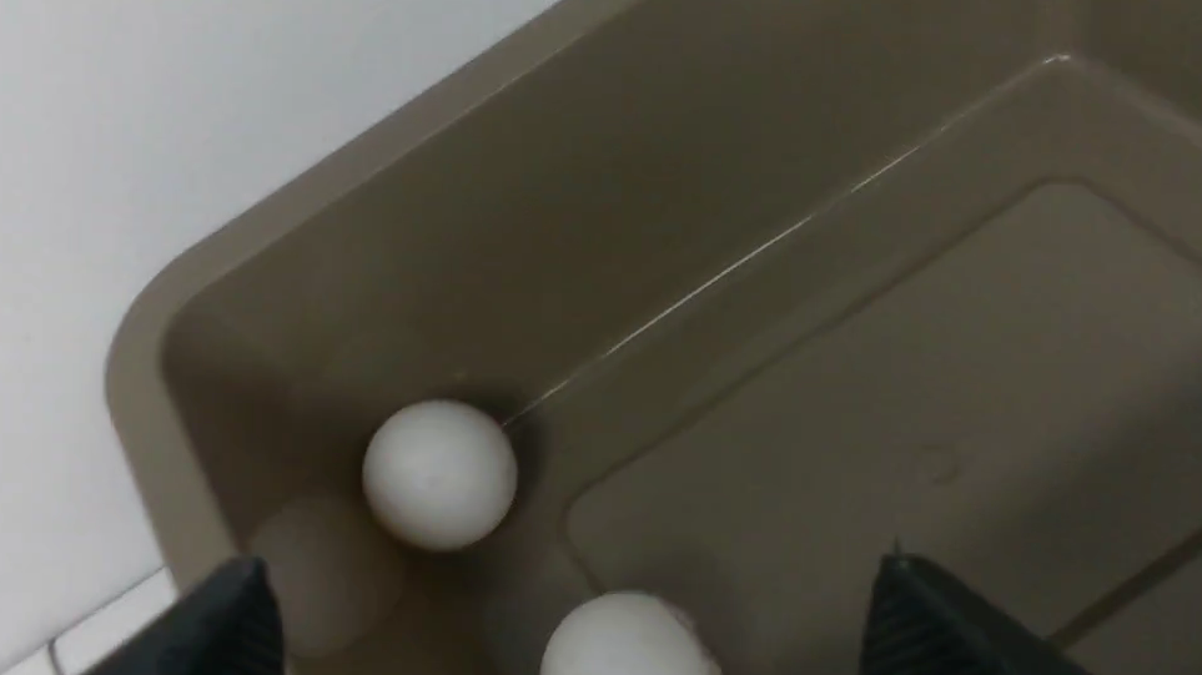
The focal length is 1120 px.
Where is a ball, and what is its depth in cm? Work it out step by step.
Location: (438, 457)
Edge pixels: (363, 475), (517, 475)
Apparent size = 517 - 363 = 154 px
Physical size ≈ 3.8 cm
Depth = focal length * physical size / apparent size = 1120 * 3.8 / 154 = 27.6 cm
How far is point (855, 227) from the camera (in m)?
0.316
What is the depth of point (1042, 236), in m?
0.298
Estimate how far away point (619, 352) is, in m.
0.314
